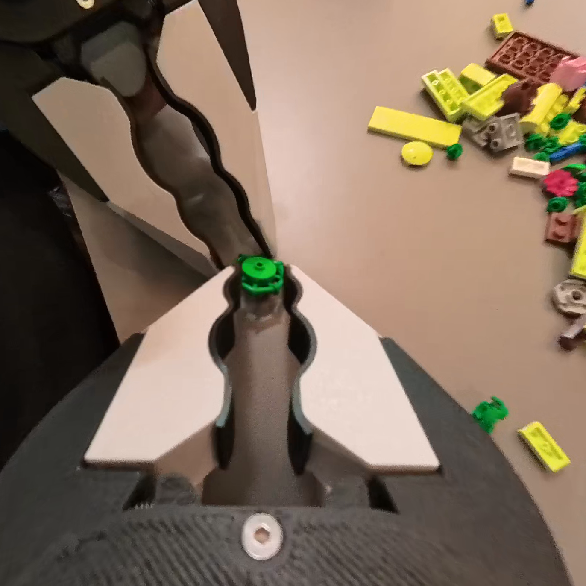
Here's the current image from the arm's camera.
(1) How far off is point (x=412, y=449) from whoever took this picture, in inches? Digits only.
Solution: 2.7
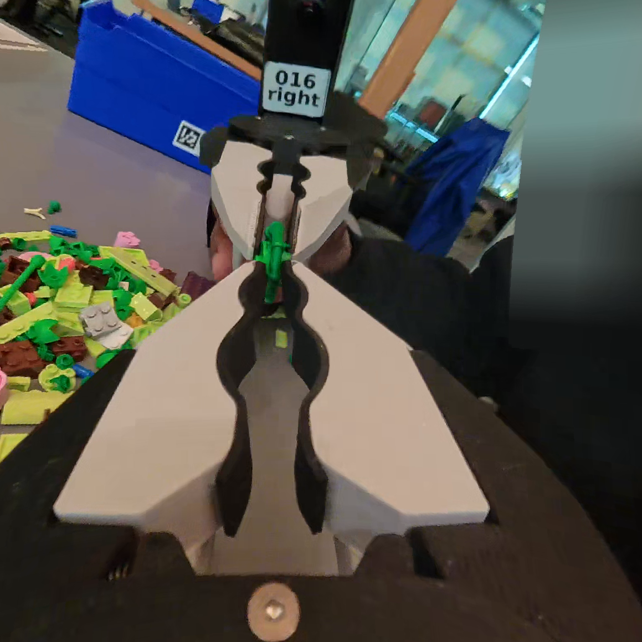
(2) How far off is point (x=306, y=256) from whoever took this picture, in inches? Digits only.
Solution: 6.9
